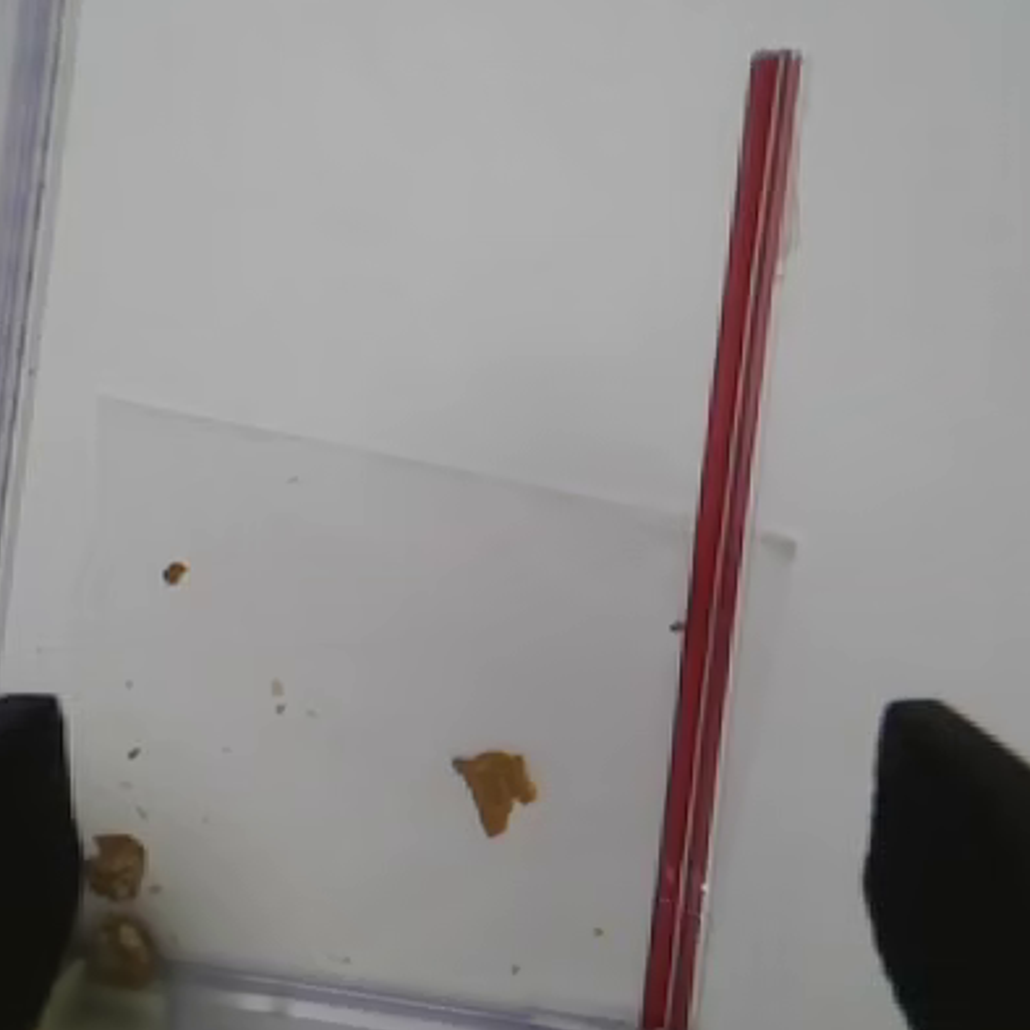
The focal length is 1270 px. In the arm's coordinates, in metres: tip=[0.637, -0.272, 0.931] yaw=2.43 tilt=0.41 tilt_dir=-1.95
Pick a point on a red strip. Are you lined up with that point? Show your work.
Red strip: at (772, 84)
Where the gripper would land: (568, 601)
Offset right in the picture ~ 0.043 m
Offset up in the picture ~ 0.112 m
Picture right, in the arm's axes = (cos(yaw), sin(yaw)) = (cos(2.43), sin(2.43)) = (-0.757, 0.653)
Picture up, in the arm's axes = (-sin(yaw), cos(yaw)) = (-0.653, -0.757)
Move = offset right * picture right + offset up * picture up = 0.043 * (-0.757, 0.653) + 0.112 * (-0.653, -0.757) = (-0.106, -0.057) m
New position = tip + move = (0.637, -0.272) + (-0.106, -0.057) = (0.531, -0.329) m
Distance to move = sqrt((-0.106)**2 + (-0.057)**2) = 0.120 m
Lined up (within 0.02 m)? 0.120 >= 0.02, so no
